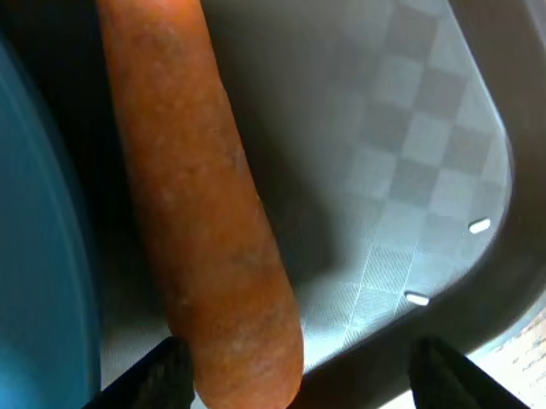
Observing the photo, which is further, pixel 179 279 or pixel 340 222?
pixel 340 222

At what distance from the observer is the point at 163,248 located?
94mm

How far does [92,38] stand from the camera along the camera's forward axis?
11.0cm

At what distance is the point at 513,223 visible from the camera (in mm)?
122

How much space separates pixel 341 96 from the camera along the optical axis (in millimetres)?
116

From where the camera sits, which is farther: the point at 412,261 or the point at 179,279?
the point at 412,261

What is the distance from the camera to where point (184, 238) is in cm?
9.2

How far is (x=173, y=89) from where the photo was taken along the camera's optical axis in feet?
0.297

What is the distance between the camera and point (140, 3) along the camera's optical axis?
3.53 inches

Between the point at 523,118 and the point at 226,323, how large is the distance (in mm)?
95

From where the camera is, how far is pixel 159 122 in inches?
3.58

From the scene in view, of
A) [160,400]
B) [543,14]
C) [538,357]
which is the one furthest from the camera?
[538,357]

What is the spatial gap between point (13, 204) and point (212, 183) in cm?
4.9

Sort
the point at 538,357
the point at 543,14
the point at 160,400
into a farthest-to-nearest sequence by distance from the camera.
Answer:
the point at 538,357, the point at 543,14, the point at 160,400

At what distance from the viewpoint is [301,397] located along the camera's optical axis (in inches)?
4.90

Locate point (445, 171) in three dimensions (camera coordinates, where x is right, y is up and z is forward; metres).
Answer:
(0.048, 0.009, 0.121)

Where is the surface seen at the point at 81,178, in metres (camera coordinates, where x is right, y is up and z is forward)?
(-0.047, 0.006, 0.112)

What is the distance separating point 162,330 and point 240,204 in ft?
0.165

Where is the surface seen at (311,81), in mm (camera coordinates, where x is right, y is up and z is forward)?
(10, 32, 115)

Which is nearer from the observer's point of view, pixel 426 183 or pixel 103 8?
pixel 103 8

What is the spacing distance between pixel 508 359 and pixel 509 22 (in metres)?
0.100

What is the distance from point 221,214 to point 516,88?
86 mm
